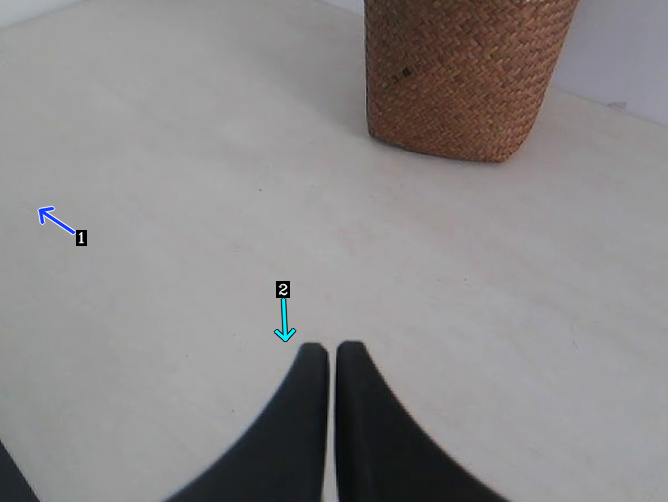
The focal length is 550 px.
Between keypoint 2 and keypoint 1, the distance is 29.2 cm.
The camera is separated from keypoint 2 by 42.5 cm.
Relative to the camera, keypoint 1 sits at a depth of 53.7 cm.
